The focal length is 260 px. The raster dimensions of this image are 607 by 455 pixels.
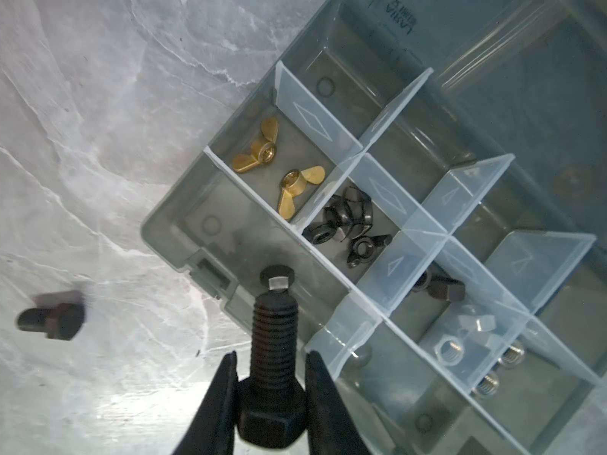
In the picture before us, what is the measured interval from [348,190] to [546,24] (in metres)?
0.22

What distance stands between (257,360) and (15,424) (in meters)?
0.27

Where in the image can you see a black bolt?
[274,334]

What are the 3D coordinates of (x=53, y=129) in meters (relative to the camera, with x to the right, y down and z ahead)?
(-0.199, -0.073, 0.178)

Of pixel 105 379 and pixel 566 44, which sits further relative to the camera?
pixel 566 44

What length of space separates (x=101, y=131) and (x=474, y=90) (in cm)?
31.0

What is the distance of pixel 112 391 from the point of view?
194mm

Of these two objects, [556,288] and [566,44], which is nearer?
[556,288]

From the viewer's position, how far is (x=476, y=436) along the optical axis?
0.736ft

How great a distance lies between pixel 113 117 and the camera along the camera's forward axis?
0.18 m

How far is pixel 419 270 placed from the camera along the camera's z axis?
0.548ft

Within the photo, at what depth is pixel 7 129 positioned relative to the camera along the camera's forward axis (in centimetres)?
17.2

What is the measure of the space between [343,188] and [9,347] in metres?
0.30

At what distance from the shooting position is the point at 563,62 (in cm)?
24.5

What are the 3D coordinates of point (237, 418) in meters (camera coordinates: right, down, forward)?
(-0.018, 0.047, 0.066)

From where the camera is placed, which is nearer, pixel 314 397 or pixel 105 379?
pixel 314 397

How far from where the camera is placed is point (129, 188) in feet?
0.62

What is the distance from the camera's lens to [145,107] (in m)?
0.19

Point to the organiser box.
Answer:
(184,192)
